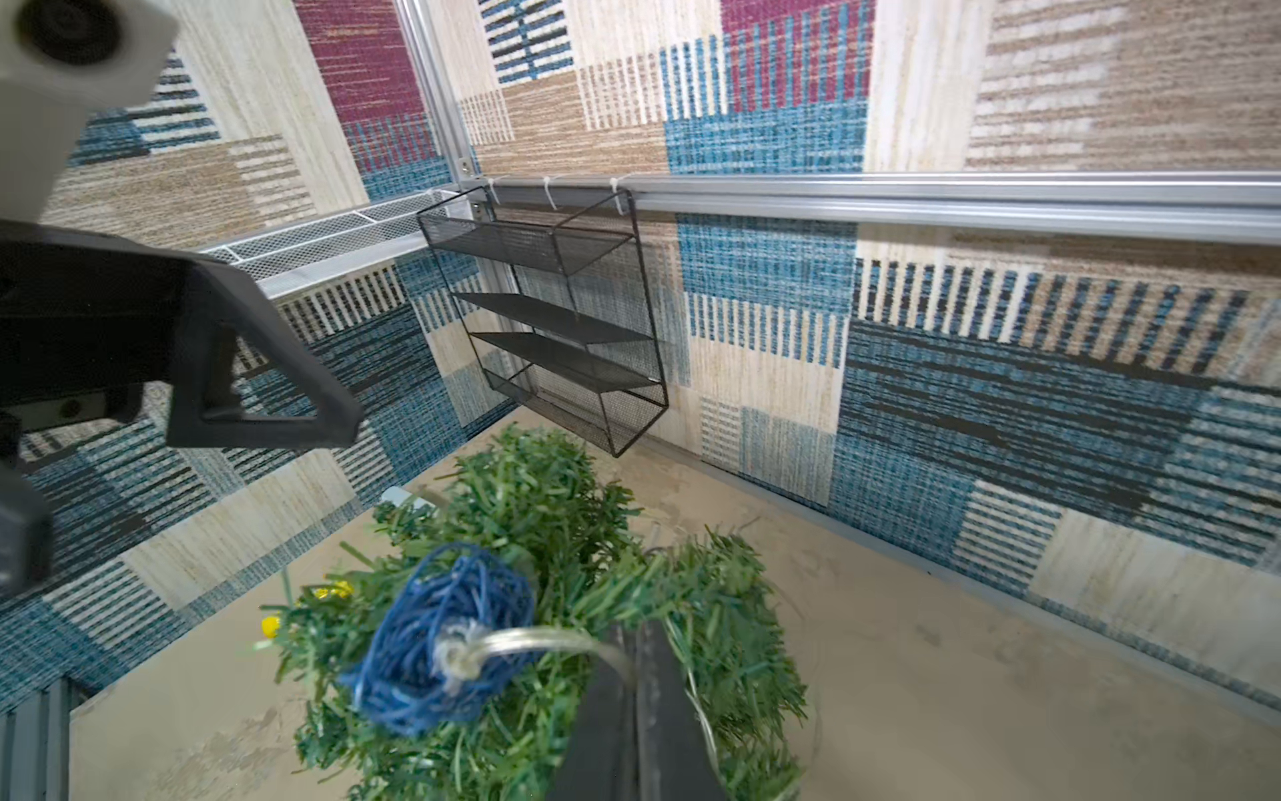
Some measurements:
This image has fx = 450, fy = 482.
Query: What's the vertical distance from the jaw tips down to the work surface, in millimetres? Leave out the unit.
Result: 380
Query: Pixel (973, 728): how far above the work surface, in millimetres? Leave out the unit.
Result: 0
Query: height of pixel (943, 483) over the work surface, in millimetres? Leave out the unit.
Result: 83
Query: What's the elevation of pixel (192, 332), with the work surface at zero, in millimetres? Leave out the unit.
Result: 427
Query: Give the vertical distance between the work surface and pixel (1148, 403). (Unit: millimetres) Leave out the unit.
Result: 218
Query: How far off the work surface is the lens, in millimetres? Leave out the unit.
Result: 472
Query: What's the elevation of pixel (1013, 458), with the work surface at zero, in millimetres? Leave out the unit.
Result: 137
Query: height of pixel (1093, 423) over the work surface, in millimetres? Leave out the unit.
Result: 192
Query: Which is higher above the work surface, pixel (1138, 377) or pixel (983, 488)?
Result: pixel (1138, 377)
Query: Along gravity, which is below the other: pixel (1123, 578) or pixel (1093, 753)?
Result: pixel (1093, 753)
